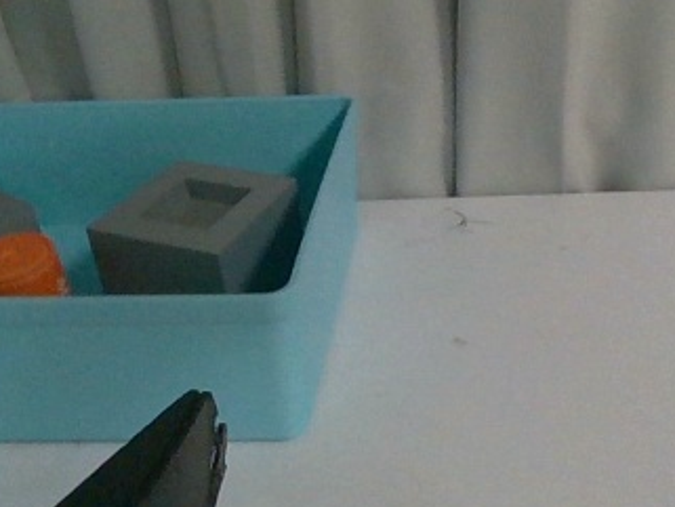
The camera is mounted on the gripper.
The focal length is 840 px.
Q1. How far from the camera would you say the square-recess cube at (196, 232) is? (in centimeters)
A1. 47.6 centimetres

Q2. The square-recess cube at (196, 232) sits on which side of the fingers, left or right?
A2. Left

